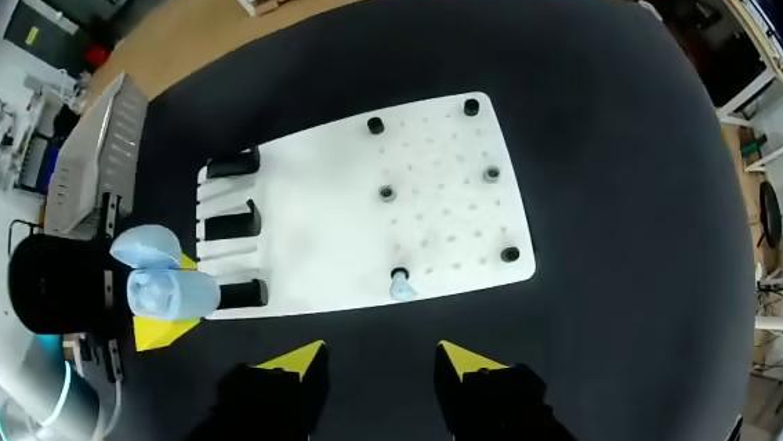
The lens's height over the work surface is 21.8 centimeters.
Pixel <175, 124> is 0.0 centimeters above the work surface.
